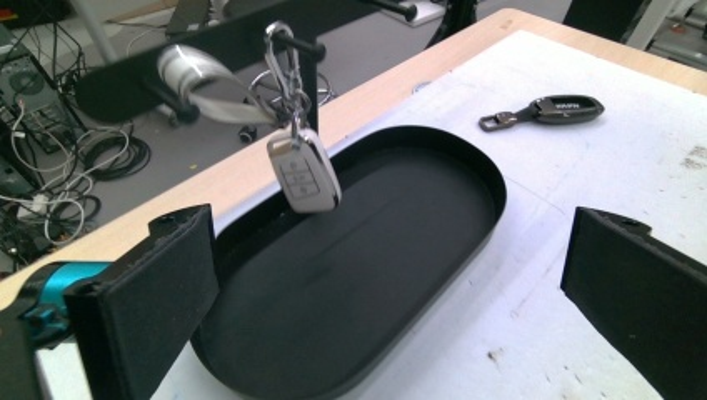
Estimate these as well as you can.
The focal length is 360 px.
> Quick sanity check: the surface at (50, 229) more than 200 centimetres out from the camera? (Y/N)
N
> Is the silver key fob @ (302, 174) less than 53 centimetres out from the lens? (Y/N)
Y
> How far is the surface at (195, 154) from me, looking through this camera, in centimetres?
approx. 130.8 centimetres
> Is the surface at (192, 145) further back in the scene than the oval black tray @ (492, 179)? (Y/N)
Y
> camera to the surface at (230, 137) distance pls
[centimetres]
approx. 136.8 centimetres
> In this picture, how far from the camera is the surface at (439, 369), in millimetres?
approx. 249 millimetres
